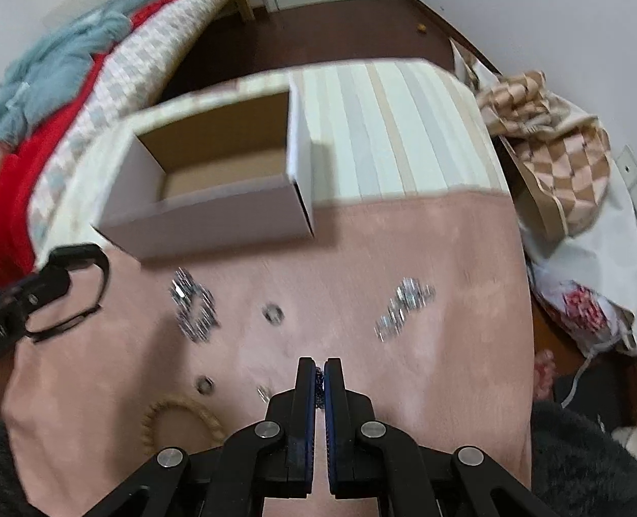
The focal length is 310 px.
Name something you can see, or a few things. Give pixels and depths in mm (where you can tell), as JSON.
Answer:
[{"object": "wooden bead bracelet", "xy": [179, 420]}, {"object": "dark ring", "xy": [273, 314]}, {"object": "silver chain bracelet", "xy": [194, 305]}, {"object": "crystal earring", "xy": [403, 308], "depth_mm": 215}]

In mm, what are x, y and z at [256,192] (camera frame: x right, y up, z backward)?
(-41, 44, -202)

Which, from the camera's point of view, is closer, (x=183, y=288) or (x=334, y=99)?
(x=183, y=288)

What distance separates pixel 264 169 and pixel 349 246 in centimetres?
12.2

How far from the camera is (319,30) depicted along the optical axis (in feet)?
4.65

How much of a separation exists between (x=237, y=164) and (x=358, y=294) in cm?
18.5

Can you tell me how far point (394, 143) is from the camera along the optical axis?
0.948 ft

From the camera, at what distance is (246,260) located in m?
0.26

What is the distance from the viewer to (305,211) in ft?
0.74

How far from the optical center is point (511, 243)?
225 mm

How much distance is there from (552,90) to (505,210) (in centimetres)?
82.2

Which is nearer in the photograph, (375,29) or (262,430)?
(262,430)

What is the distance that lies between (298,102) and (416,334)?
20.4cm

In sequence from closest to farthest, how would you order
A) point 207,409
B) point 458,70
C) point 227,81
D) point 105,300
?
point 207,409, point 105,300, point 458,70, point 227,81

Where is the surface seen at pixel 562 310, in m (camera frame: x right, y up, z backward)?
(0.483, -0.091, -0.475)

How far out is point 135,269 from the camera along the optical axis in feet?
0.90

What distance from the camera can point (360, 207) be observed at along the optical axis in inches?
10.23

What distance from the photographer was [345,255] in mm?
241
